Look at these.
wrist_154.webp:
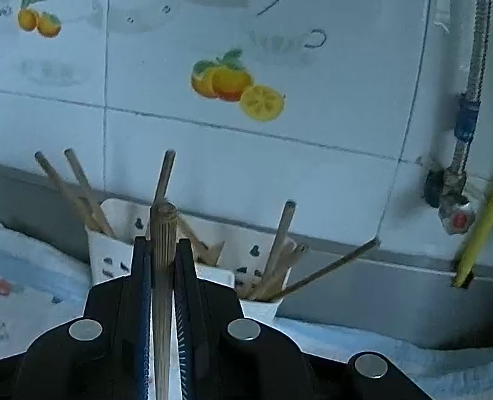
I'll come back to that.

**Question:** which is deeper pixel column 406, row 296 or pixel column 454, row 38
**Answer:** pixel column 406, row 296

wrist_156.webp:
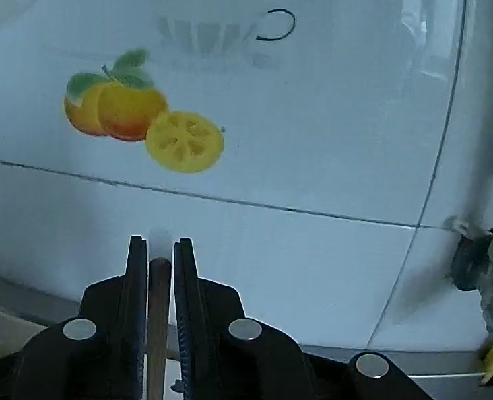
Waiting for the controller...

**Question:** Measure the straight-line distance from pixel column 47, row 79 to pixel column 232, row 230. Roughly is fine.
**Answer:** 15 centimetres

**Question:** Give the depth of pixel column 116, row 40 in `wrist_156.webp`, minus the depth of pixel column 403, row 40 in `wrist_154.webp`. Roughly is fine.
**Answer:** -15 centimetres

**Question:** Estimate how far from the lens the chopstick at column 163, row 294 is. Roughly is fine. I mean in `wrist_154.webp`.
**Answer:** 12 centimetres

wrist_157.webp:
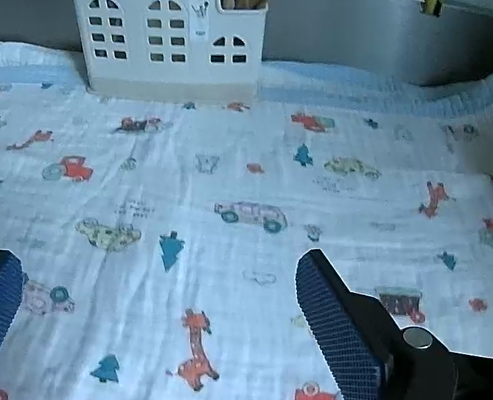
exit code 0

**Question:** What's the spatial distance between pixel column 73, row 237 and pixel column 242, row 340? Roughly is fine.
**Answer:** 14 centimetres

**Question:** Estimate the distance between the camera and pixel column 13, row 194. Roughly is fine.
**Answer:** 31 centimetres

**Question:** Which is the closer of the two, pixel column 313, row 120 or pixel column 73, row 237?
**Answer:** pixel column 73, row 237

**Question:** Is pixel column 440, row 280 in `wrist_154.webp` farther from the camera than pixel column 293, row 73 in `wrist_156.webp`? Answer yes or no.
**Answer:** yes

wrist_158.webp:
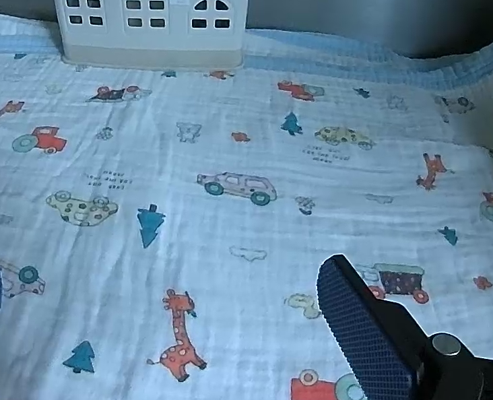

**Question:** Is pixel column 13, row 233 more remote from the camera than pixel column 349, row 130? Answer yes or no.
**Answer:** no

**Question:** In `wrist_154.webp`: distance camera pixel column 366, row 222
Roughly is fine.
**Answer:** 46 centimetres

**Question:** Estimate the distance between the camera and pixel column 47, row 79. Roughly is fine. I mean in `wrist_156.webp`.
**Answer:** 22 centimetres

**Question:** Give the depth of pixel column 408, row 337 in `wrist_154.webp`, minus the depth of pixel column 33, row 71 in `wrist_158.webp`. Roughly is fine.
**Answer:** 12 centimetres

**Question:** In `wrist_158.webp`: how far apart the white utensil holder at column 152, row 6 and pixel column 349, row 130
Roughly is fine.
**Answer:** 21 centimetres

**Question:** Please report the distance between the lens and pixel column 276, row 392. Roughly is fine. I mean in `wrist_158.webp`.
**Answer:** 20 centimetres

